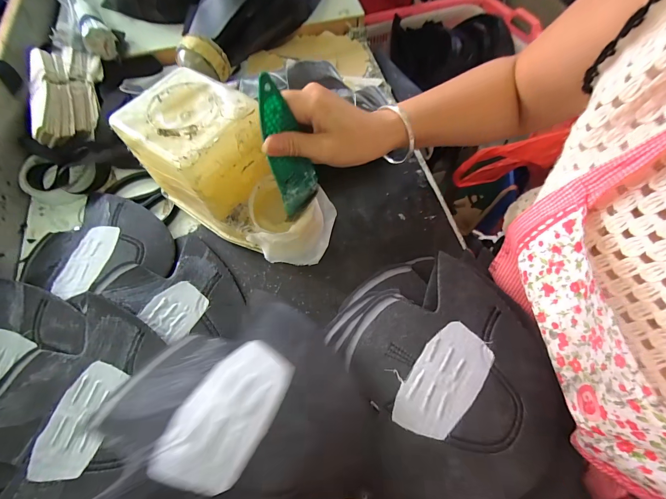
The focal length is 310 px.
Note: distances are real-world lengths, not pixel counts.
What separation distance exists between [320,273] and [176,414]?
193mm

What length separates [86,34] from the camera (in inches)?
19.24

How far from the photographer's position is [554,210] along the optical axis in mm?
210

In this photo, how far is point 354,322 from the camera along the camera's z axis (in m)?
0.29

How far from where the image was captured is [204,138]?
278 mm

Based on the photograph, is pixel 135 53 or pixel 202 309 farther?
pixel 135 53

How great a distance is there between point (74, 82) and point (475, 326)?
1.967 ft

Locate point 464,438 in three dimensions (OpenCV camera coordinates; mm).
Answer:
(101, 145, 237)

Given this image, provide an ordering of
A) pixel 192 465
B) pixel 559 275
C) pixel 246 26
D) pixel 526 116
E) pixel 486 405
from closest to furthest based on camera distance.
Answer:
pixel 192 465
pixel 559 275
pixel 486 405
pixel 526 116
pixel 246 26

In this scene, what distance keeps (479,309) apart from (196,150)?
284mm

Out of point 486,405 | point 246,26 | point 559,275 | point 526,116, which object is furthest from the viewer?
point 246,26

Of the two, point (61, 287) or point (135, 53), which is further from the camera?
point (135, 53)

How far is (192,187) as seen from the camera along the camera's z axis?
0.952ft

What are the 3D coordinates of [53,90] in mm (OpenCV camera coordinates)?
(-370, -211, 411)

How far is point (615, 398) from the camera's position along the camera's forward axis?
0.513 ft

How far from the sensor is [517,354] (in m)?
0.26

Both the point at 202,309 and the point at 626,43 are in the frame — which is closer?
the point at 626,43

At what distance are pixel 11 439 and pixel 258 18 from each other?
0.60 metres

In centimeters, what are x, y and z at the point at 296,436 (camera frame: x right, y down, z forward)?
(-2.3, 12.1, 20.0)

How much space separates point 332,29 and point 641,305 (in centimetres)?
59.6

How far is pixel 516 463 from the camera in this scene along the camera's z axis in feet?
0.78

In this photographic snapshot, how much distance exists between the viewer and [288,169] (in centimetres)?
28.9

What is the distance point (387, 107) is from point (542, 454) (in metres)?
0.32
